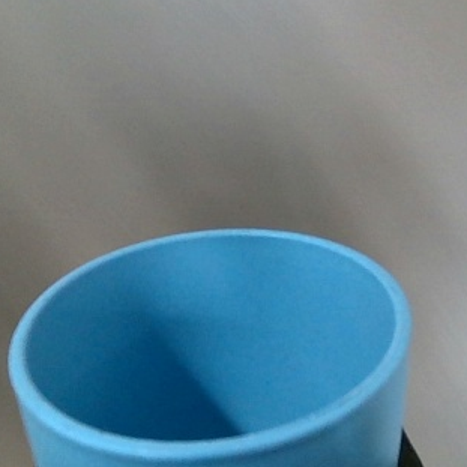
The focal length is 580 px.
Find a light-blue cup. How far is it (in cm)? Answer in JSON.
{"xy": [209, 377], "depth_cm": 15.3}
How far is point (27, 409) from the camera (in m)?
0.094
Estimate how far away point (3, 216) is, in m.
0.297
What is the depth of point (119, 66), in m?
0.284
